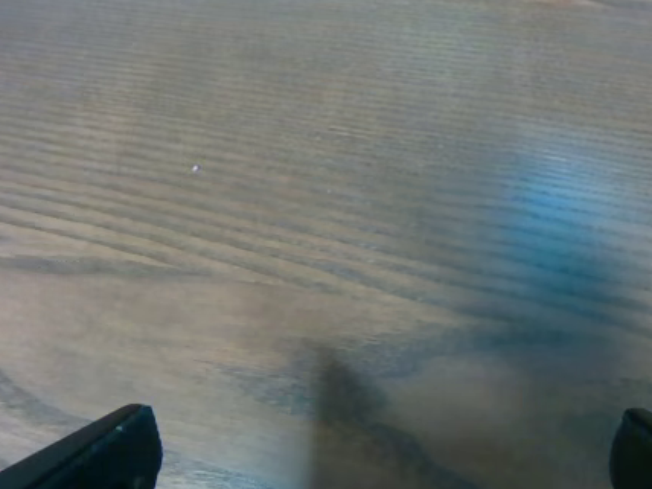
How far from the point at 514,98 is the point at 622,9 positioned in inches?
3.27

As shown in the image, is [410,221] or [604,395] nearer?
[604,395]

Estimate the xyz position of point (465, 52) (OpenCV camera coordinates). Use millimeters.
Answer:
(69, -95, 239)

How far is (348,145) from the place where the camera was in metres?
0.22

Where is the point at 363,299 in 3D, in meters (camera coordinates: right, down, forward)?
(0.015, 0.021, 0.189)

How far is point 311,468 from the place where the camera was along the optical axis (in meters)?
0.17

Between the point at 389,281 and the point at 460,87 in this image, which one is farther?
the point at 460,87

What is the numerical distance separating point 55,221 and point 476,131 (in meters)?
0.19

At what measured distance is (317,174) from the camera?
0.721ft

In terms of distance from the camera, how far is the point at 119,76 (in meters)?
0.27

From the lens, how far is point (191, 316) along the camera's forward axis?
199mm

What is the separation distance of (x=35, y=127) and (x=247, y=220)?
4.99 inches

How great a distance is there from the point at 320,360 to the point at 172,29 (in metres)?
0.20

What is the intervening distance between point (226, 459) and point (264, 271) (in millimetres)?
70

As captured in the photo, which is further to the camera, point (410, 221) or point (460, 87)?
point (460, 87)

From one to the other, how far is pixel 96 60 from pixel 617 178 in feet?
0.87

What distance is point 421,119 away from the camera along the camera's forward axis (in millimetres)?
225

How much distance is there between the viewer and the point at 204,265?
20.8 centimetres

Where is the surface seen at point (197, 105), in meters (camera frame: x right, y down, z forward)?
(-0.062, -0.067, 0.250)

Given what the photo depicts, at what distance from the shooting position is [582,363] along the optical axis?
16.5 centimetres

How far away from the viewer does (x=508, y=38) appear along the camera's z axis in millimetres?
239

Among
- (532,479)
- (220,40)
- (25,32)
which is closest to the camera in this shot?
(532,479)

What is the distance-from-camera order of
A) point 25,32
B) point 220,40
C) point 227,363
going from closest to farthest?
1. point 227,363
2. point 220,40
3. point 25,32
